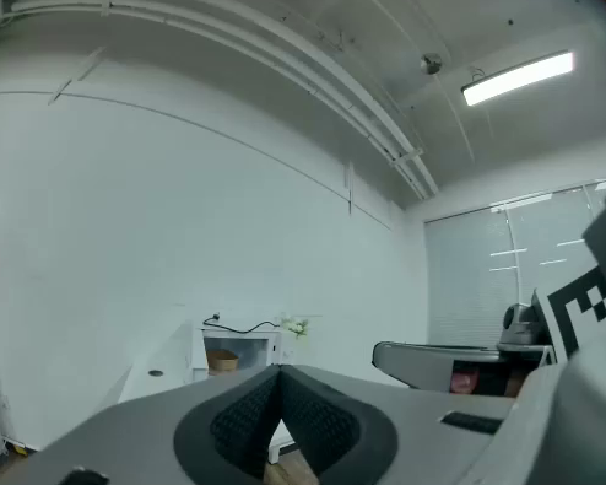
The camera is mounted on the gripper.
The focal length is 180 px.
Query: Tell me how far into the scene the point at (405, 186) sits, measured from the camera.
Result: Close to 2985 millimeters.
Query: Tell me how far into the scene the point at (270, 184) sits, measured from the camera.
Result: Close to 1381 millimeters.
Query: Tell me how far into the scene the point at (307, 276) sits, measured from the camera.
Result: Close to 1380 millimeters.
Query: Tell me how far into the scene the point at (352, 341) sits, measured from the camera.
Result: Close to 1542 millimeters.
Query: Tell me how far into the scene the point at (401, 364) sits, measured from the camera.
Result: Close to 131 millimeters.
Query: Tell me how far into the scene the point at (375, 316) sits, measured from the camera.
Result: Close to 1842 millimeters.
